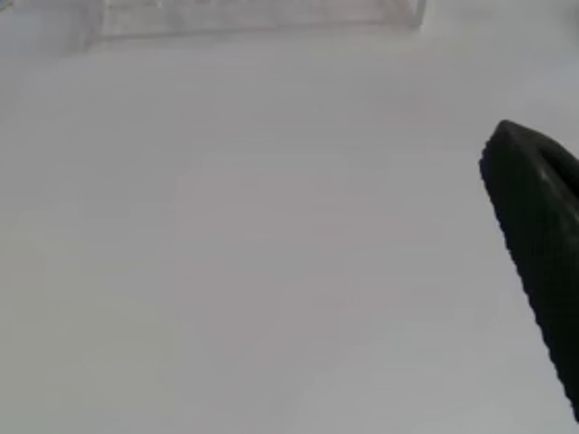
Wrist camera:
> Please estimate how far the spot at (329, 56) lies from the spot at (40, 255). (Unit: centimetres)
It's about 23.8 centimetres.
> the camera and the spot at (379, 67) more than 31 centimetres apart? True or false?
true
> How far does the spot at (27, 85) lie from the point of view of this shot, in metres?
I'd estimate 0.410 metres.
